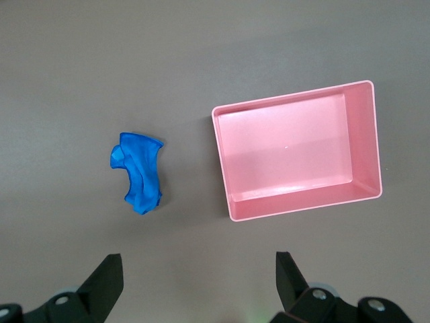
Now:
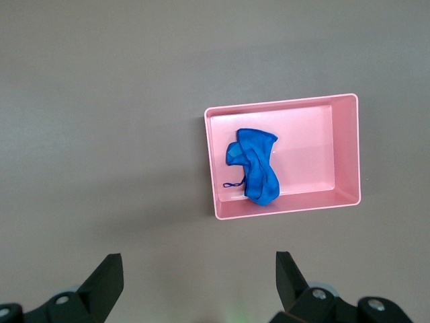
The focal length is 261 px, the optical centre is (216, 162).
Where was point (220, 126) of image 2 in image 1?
[229, 125]
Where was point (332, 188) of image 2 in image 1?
[350, 180]
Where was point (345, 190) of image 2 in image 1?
[364, 182]
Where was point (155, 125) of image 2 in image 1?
[162, 128]
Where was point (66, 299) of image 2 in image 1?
on the gripper
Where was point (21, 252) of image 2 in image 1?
[39, 263]
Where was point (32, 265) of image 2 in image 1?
[51, 275]
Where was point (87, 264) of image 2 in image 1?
hidden
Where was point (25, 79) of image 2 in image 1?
[29, 90]
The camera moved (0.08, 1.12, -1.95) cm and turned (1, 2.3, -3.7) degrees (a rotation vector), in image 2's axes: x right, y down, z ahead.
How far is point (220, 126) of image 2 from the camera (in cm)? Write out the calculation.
Same point in image 1: (229, 125)
Lens distortion: small
Corrected for the turn = (229, 125) rotated by (-1, -2.3, 3.7) degrees = (221, 130)
Disparity in y = 130 - 126 = 4 px, too small to triangulate
Estimated depth ≈ 63.3 cm
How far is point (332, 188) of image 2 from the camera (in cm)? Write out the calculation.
Same point in image 1: (350, 180)
Lens distortion: small
Corrected for the turn = (350, 180) rotated by (-1, -2.3, 3.7) degrees = (336, 192)
Disparity in x = 336 - 332 = 4 px, too small to triangulate
Estimated depth ≈ 65.7 cm
